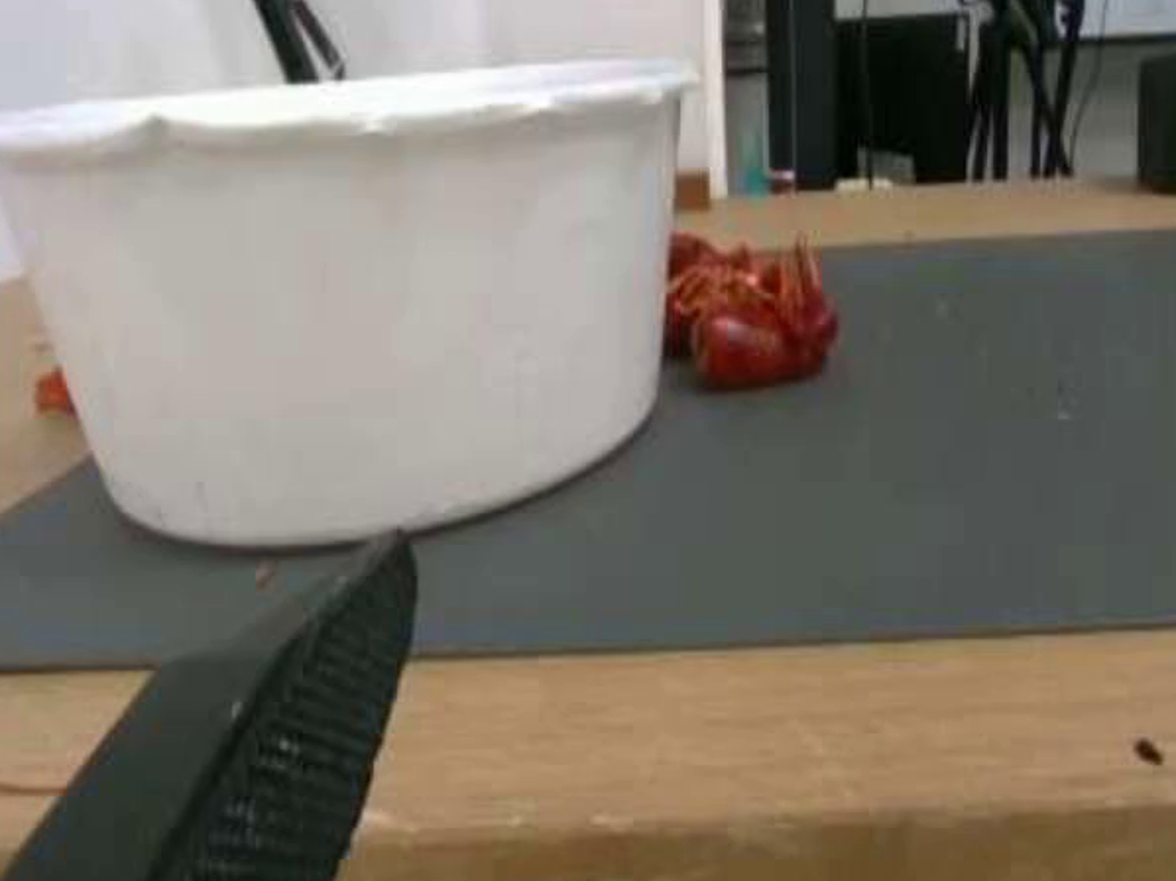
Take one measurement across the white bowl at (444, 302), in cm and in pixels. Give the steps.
Real size ≈ 17.5 cm
Endpoints: (51, 335), (662, 284)
Size in the image = √((662 − 51)² + (335 − 284)²) = 613 px
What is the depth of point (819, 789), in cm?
17.6
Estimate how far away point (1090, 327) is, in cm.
41.7
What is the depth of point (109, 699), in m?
0.217
